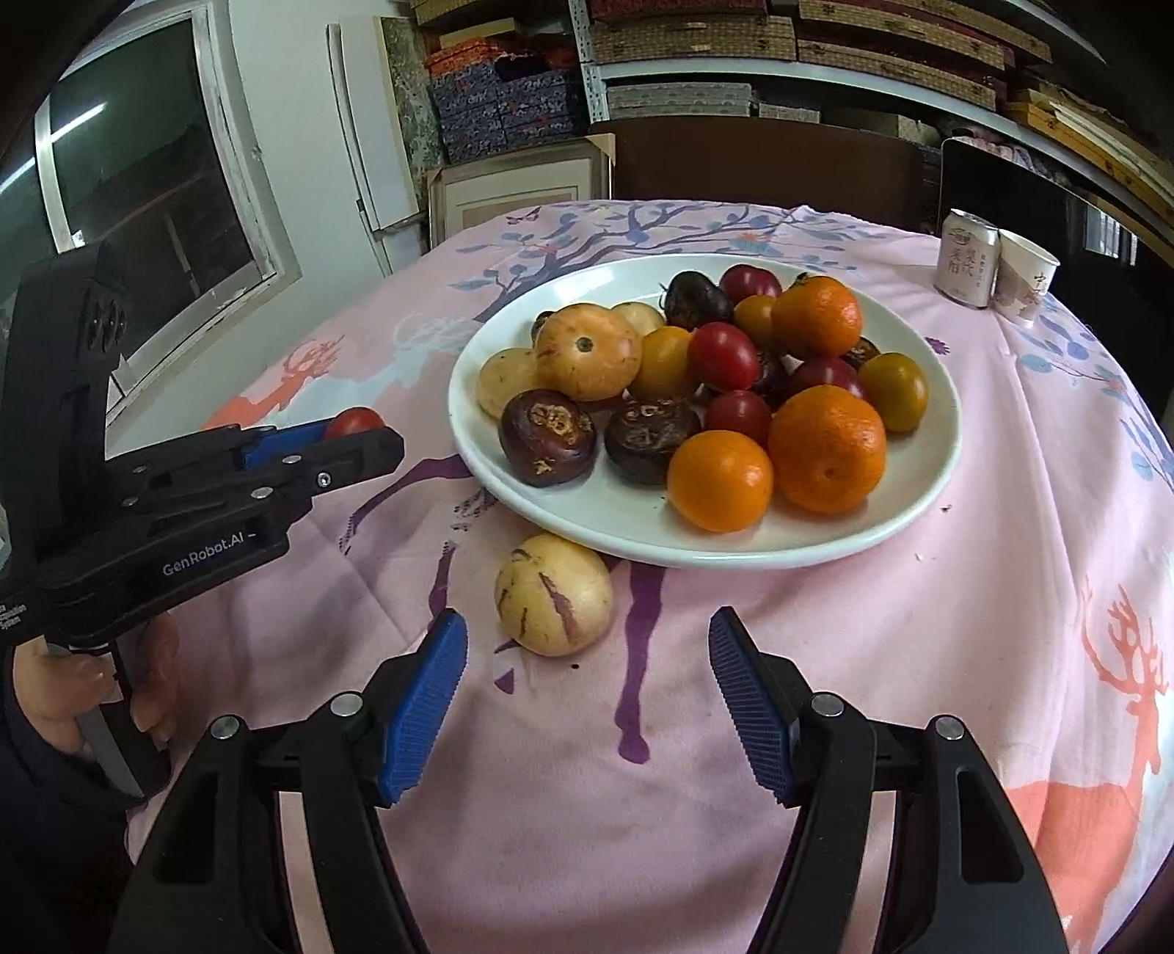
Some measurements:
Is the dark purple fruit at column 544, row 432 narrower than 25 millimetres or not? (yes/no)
no
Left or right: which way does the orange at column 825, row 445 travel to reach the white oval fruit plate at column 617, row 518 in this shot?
left
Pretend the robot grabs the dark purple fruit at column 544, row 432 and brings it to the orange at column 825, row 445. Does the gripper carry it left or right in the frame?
right
